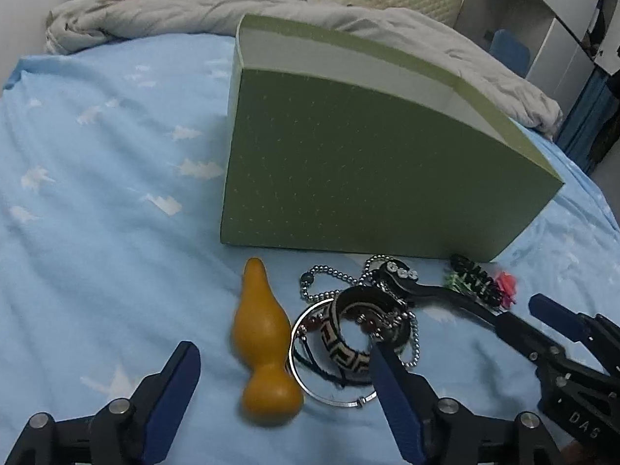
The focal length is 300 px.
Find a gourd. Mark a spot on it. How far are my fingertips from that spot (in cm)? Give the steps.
Where the fingertips would meet: pixel (284, 344), depth ~ 13.1 cm
Gourd: pixel (271, 400), depth ~ 12.1 cm
Ahead = object depth - fingertip depth = 12.1 - 13.1 = -1.0 cm
Right of the fingertips ~ -0.5 cm
Down from the fingertips ~ 2.3 cm
Total distance = sqrt(ahead**2 + right**2 + down**2) = sqrt((-1.0)**2 + (-0.5)**2 + 2.3**2) = 2.6 cm
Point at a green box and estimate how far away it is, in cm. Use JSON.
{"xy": [360, 148], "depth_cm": 13.4}
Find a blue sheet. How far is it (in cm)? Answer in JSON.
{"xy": [61, 252], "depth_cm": 15.4}
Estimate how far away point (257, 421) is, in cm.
12.8
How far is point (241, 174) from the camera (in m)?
0.139
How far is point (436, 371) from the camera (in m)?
0.158
